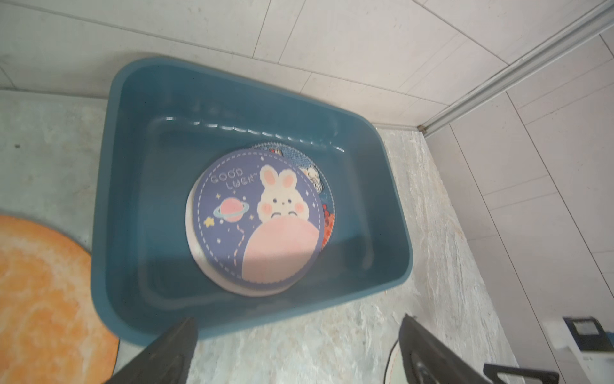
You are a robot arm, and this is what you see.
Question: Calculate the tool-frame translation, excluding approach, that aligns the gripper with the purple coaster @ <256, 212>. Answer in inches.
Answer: 2.2 inches left, 2.0 inches down

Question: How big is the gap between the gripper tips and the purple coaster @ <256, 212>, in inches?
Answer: Approximately 7.3 inches

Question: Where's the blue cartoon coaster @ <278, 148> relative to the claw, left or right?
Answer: Left

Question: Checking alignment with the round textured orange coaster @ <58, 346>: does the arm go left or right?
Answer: Left

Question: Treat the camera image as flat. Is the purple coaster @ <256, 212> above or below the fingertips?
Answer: Above

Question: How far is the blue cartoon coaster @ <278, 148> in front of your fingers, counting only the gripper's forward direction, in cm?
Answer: Approximately 25.6 centimetres

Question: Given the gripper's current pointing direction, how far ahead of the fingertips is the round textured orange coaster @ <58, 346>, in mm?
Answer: Approximately 37 millimetres

